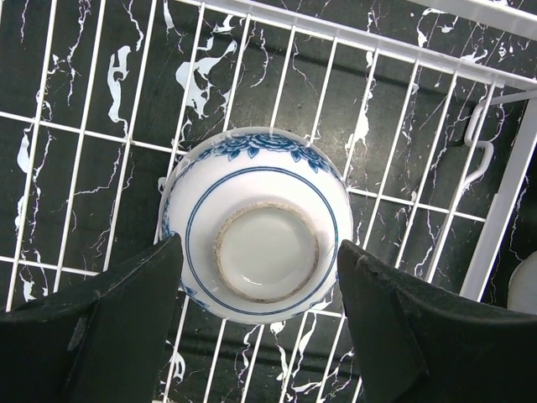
Query: Assuming x increases rightward, does the dish rack @ (515,21) have a smaller x-coordinate than the image's centre pixel?
Result: No.
Query: To drag the dish rack @ (515,21) toward the centre of the photo, which way should it be pulled, left or right?
Result: Left.
